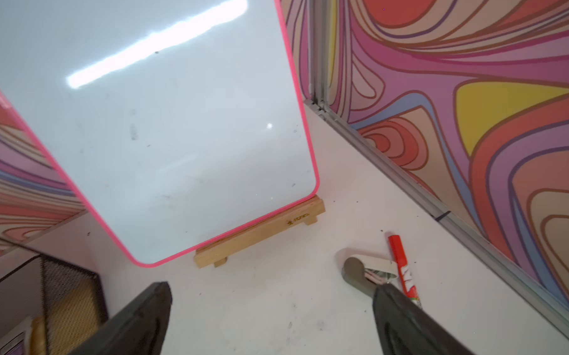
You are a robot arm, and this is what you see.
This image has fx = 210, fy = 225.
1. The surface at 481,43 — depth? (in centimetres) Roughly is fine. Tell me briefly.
Close to 25 cm.
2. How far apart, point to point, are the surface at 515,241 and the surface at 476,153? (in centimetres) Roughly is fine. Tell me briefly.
Just about 13 cm.
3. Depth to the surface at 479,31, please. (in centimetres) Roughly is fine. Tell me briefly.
Looks like 25 cm.
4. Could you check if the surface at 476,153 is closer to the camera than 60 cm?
yes
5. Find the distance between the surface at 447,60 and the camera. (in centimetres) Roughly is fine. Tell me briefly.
Close to 28 cm.
